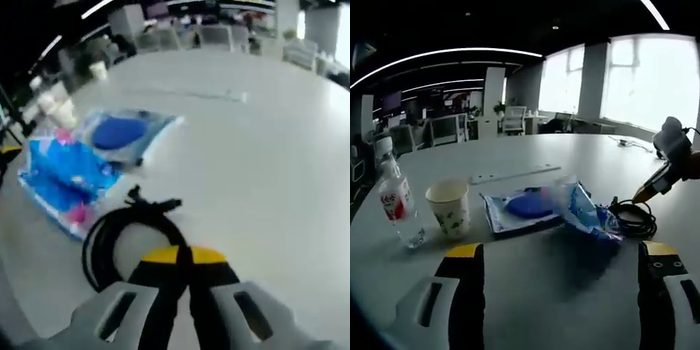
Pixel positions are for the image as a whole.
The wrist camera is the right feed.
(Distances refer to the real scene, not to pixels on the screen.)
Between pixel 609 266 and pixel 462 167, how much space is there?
0.51 m

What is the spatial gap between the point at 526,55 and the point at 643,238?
522.3 cm

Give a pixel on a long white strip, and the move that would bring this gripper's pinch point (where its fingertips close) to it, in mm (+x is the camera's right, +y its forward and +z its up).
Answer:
[515, 175], offset (-49, 332, 54)

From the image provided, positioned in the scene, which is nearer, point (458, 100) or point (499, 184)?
point (499, 184)

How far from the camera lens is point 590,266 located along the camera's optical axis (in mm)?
173

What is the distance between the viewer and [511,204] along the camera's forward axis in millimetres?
300

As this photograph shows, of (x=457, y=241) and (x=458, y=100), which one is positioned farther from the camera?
(x=458, y=100)

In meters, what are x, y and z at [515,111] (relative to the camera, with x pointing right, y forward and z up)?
(-0.245, 3.025, 1.311)

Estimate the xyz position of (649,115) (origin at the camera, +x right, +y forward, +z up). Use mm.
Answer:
(1750, 1592, 913)

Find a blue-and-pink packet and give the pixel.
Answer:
(585,214)

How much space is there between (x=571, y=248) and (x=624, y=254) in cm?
8.8

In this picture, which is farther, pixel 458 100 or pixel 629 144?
pixel 458 100

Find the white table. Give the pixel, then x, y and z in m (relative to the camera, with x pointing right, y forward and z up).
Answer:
[526,156], at (0.007, 0.605, 0.070)

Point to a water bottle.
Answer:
(394,201)

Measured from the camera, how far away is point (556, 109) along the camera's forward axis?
3528 mm

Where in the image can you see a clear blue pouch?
(523, 208)

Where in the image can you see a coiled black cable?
[631,219]

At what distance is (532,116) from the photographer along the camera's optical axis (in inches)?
126.79

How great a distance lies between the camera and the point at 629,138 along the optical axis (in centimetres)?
139.0

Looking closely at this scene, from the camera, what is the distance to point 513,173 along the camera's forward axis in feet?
1.52

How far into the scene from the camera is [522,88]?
477.8 cm

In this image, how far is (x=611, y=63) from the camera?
1922 millimetres

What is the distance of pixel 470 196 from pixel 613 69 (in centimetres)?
299.0
